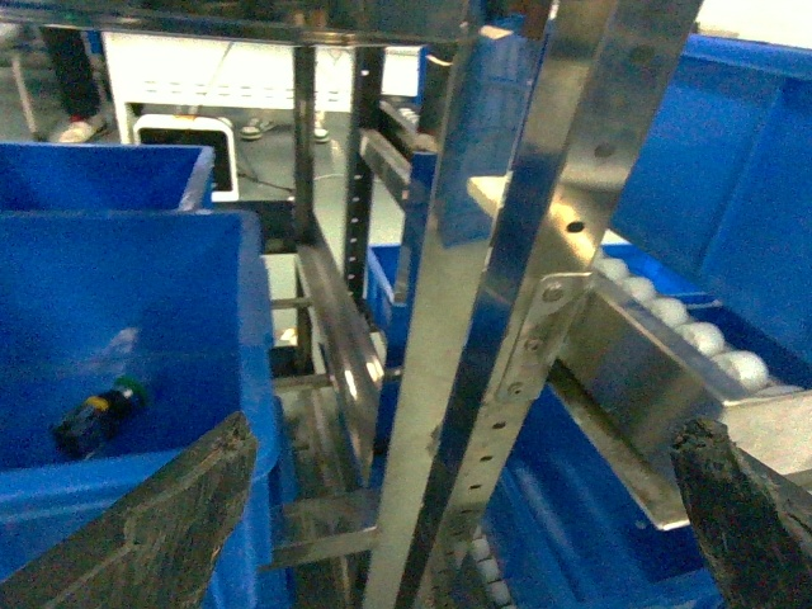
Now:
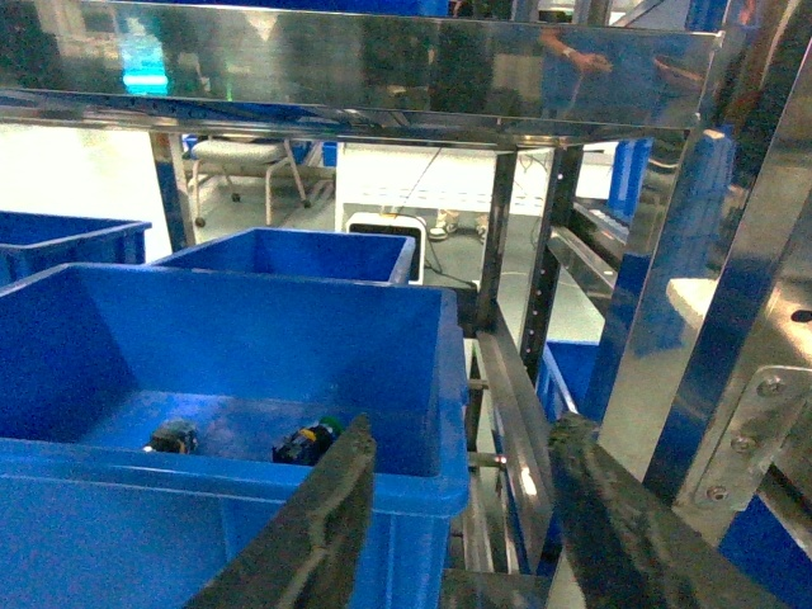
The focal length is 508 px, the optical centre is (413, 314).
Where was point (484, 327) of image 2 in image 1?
[303, 241]
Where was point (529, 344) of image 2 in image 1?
[352, 253]
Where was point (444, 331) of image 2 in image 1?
[245, 263]
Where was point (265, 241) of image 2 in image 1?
[17, 162]
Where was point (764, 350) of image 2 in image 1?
[547, 257]
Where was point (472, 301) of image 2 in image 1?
[288, 213]
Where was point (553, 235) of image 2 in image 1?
[363, 138]
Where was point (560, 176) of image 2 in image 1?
[365, 73]
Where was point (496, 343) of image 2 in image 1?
[317, 256]
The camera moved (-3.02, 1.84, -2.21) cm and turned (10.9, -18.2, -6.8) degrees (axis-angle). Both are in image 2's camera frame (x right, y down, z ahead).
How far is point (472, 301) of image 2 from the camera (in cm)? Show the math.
In image 1: (288, 213)
Lens distortion: small
With the camera's turn undone = (288, 213) rotated by (-10.9, 18.2, 6.8) degrees = (459, 309)
Parallax in x = 459 − 472 = -13 px
Pixels from centre = 459 − 413 = 46 px
Depth = (focal length × move right − pixels from centre × move ahead) / parallax = (508 × (-3.02) − 46 × (-2.21)) / (-13) = (-1534.16 − (-101.66)) / (-13) = -1432.5 / (-13) = 110.2 cm
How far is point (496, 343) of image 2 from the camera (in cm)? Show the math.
In image 1: (317, 256)
Lens distortion: small
With the camera's turn undone = (317, 256) rotated by (-10.9, 18.2, 6.8) degrees = (482, 352)
Parallax in x = 482 − 496 = -14 px
Pixels from centre = 482 − 413 = 69 px
Depth = (focal length × move right − pixels from centre × move ahead) / parallax = (508 × (-3.02) − 69 × (-2.21)) / (-14) = (-1534.16 − (-152.49)) / (-14) = -1381.67 / (-14) = 98.7 cm
